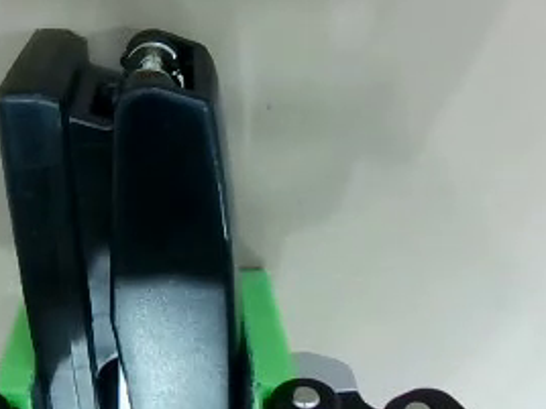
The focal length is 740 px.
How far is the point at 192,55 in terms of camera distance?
0.114 meters

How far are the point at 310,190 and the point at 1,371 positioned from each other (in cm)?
7.2

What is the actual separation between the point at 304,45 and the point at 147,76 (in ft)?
0.143

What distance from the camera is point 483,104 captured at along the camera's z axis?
0.495ft

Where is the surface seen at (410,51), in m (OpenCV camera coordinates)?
(0.028, -0.029, 0.142)

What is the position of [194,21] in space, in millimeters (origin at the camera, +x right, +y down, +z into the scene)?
(-14, -33, 131)

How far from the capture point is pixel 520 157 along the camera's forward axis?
0.159m

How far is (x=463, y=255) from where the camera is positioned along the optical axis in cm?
16.9

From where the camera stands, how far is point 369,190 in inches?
6.12

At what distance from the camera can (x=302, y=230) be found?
15.7cm

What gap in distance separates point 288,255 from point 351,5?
0.181 ft

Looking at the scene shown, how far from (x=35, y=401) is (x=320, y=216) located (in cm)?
7.1

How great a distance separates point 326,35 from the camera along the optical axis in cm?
13.7

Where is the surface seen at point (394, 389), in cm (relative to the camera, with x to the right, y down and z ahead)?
(3.2, 4.8, 18.7)

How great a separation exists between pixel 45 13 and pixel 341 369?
0.267ft

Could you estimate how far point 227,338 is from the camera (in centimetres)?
11.9

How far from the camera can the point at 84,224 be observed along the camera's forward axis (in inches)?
4.27

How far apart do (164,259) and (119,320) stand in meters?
0.014
